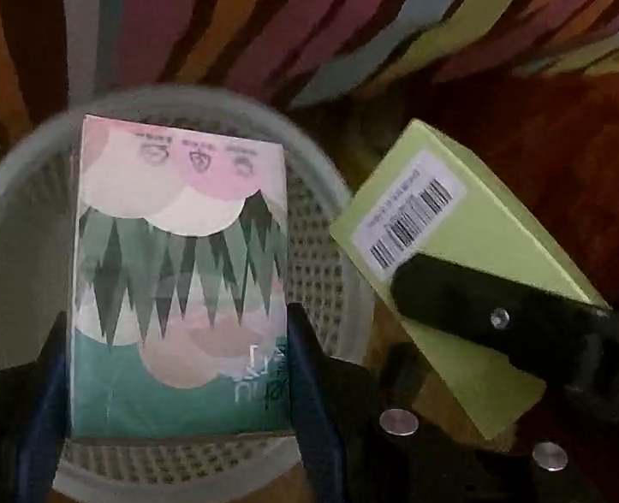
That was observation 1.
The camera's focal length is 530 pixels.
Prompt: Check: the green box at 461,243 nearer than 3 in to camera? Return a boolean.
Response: false

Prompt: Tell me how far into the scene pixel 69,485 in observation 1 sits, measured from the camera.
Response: 9.9 in

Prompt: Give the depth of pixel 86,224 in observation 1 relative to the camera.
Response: 3.8 in

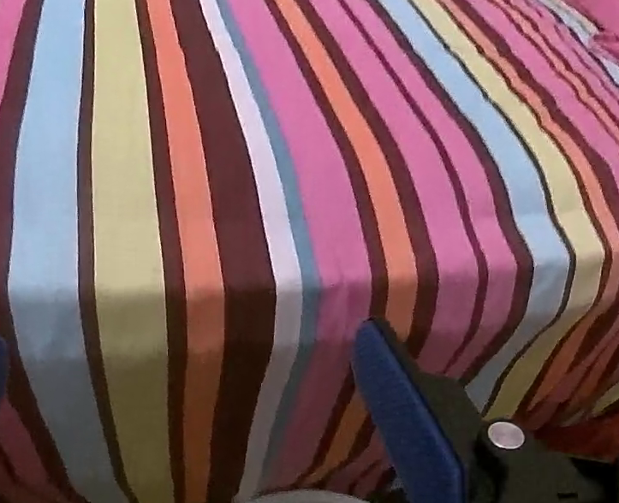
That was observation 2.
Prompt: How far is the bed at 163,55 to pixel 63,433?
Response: 9.2 in

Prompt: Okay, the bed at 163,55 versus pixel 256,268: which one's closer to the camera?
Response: pixel 256,268

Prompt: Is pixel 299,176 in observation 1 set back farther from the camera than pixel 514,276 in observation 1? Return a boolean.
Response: true

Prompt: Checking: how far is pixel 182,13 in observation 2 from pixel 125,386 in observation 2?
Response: 10.1 in

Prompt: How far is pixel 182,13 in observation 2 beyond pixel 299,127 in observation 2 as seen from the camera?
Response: 2.1 in

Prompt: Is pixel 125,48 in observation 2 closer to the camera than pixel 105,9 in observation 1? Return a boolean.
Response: false

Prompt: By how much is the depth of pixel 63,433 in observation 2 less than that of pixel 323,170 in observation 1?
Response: 2.4 in

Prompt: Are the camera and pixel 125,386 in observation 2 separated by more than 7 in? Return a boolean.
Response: true

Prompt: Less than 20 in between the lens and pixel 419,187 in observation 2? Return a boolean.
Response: true

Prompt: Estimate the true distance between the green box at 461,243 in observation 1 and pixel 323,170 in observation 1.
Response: 7.7 in

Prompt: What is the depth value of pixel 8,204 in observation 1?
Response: 9.8 in

